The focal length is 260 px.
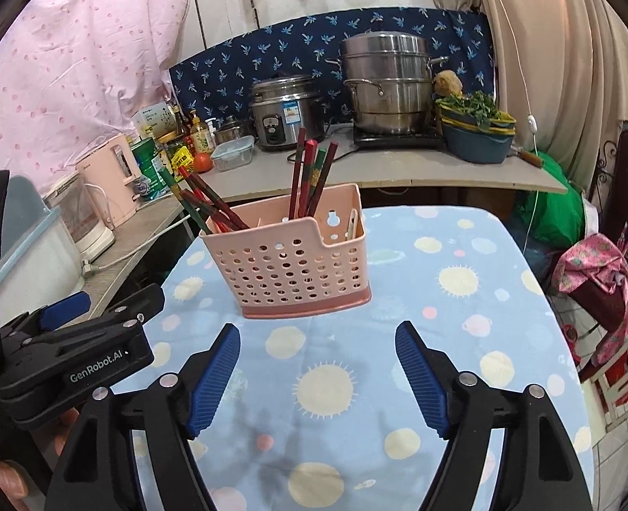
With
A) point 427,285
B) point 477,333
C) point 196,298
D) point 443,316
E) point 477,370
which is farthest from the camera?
point 196,298

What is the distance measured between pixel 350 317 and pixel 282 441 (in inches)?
6.87

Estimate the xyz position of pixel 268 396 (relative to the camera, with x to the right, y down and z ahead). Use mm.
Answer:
(-52, 160, 261)

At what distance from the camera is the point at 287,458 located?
201 millimetres

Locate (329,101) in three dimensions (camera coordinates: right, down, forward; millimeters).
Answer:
(64, -665, 983)

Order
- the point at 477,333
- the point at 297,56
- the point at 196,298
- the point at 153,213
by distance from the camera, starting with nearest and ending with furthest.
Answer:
the point at 477,333 < the point at 196,298 < the point at 153,213 < the point at 297,56

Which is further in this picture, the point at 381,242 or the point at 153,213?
the point at 153,213

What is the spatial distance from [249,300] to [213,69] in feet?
3.676

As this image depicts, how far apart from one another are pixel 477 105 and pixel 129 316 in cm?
74.3

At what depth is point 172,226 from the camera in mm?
509

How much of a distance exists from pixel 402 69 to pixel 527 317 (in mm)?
659

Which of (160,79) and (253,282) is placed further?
(160,79)

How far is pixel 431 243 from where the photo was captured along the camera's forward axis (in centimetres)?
40.6

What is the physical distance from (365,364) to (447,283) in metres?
0.168

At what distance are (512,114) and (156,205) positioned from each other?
1.315 meters

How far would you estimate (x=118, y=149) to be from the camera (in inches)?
21.53

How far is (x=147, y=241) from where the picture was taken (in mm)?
462

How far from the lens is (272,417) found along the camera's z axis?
240 mm

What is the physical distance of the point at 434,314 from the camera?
0.985 feet

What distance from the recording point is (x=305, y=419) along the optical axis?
0.233 meters

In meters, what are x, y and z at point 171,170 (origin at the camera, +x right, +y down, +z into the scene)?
(-0.570, -0.341, 0.886)

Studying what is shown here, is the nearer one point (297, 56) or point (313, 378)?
point (313, 378)

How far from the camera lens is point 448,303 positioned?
1.006 feet
